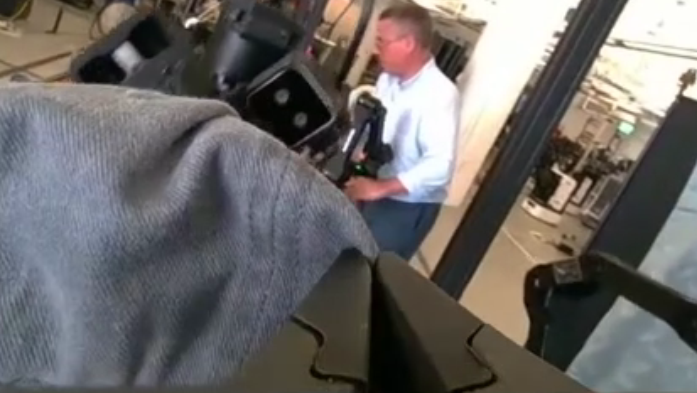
Estimate the distance from the camera to pixel x=205, y=285. (in centimeters) Leave out the unit.

12.1

Given pixel x=561, y=103 and pixel x=70, y=289, return the one farther from the camera.

pixel x=561, y=103

dist pixel x=561, y=103 to pixel x=441, y=280 (centimeters)? Leave out the unit.

24.2

Tell me how far into the scene pixel x=459, y=277 sits, measured from the camera. (in centimeters) Leave out the unit.

65.4

closer to camera: pixel x=441, y=280 or pixel x=145, y=272?

pixel x=145, y=272

What depth would a depth sensor at the camera report for pixel x=389, y=321 (centimeters)? Leave out the unit.

8.8

